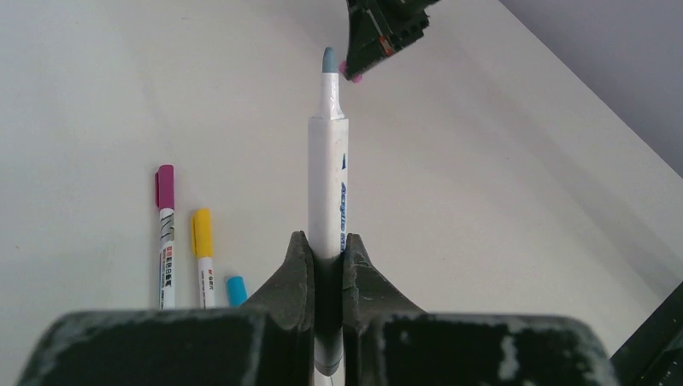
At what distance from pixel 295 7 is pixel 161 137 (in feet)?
0.97

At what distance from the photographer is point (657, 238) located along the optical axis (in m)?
0.49

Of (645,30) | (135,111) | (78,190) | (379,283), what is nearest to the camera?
(379,283)

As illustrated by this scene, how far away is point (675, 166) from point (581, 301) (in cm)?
43.5

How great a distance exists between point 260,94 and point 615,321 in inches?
17.45

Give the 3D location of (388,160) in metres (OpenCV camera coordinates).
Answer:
(0.051, -0.036, 0.401)

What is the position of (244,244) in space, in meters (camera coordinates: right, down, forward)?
(-0.078, 0.042, 0.293)

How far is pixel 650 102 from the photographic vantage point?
633 mm

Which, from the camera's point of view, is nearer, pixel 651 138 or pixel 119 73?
pixel 119 73

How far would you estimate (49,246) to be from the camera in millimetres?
244

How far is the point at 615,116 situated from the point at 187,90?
0.70 meters

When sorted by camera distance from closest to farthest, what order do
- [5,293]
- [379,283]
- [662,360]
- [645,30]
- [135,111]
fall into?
[379,283], [5,293], [135,111], [662,360], [645,30]

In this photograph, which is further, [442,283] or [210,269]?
[442,283]

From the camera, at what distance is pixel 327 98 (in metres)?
0.11

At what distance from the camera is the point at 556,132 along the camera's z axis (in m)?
0.55

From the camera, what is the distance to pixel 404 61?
52.3 centimetres

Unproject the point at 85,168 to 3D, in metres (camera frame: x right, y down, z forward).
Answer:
(-0.201, -0.019, 0.283)

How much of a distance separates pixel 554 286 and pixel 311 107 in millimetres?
319

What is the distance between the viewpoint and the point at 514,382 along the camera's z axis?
0.03 m

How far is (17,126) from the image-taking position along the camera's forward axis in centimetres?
28.3

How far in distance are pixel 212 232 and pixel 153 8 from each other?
0.954 ft

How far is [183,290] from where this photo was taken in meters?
0.26

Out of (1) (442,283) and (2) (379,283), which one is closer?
(2) (379,283)
